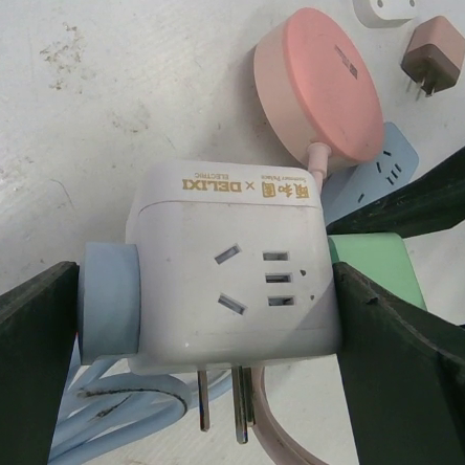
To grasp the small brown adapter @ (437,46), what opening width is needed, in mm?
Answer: 51
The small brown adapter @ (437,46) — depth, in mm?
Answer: 350
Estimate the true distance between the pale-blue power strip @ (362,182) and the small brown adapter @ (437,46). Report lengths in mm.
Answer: 135
